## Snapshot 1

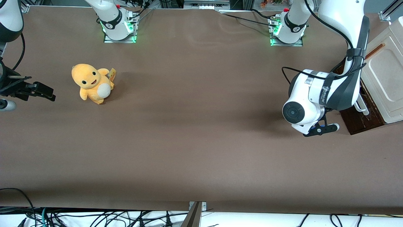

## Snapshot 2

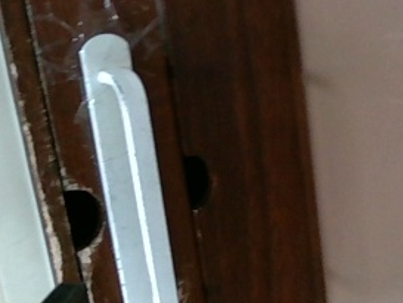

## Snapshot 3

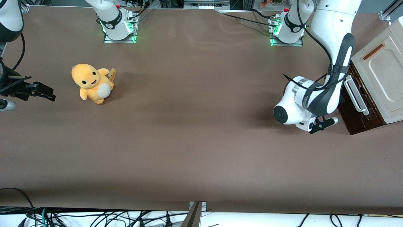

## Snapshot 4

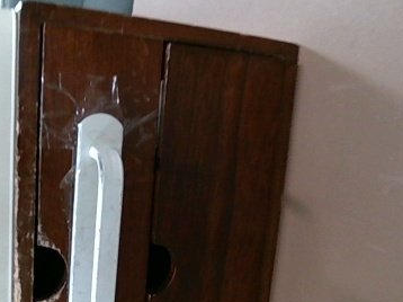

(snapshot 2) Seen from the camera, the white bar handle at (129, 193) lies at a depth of 14.6 inches.
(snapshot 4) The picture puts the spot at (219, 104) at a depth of 12.7 inches.
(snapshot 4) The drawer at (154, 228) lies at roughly 12.3 inches from the camera.
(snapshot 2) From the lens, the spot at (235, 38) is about 16.0 inches away.
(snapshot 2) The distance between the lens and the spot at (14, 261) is 14.5 inches.
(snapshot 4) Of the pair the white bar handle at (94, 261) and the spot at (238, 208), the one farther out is the spot at (238, 208).
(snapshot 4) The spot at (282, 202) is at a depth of 14.4 inches.
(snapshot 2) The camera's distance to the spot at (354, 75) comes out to 15.6 inches.
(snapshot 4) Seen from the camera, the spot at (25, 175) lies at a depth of 10.4 inches.
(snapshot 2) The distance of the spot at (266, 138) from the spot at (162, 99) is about 3.8 inches.
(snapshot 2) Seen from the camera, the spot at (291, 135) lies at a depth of 17.9 inches.
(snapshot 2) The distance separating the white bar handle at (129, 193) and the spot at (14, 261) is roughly 3.0 inches.
